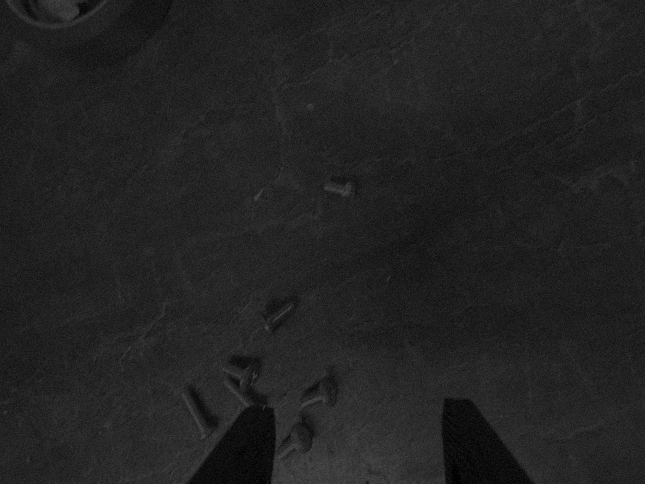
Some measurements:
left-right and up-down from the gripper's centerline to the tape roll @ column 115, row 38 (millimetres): left 126, up 83
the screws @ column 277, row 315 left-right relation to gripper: left
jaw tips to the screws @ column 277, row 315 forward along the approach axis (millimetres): 70
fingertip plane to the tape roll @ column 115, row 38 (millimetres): 143
